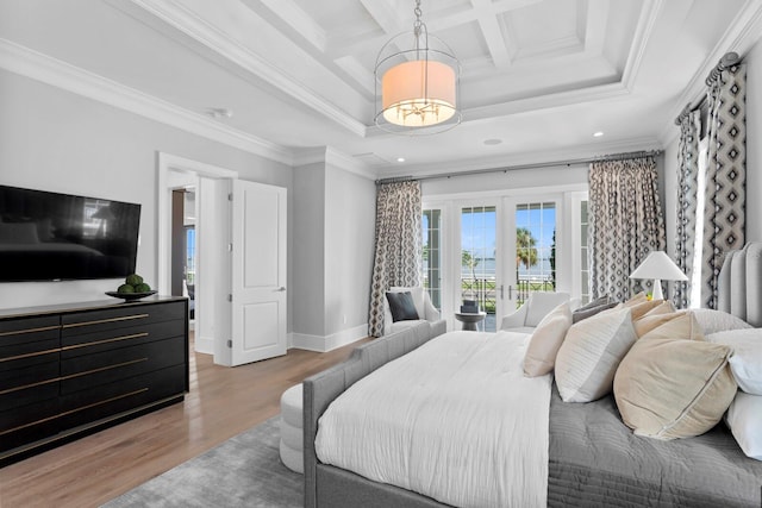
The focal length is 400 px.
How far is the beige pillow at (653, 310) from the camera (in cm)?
220.9
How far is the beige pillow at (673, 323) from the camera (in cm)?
161.4
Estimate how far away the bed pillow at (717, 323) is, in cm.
191.7
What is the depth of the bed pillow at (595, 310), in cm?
247.3
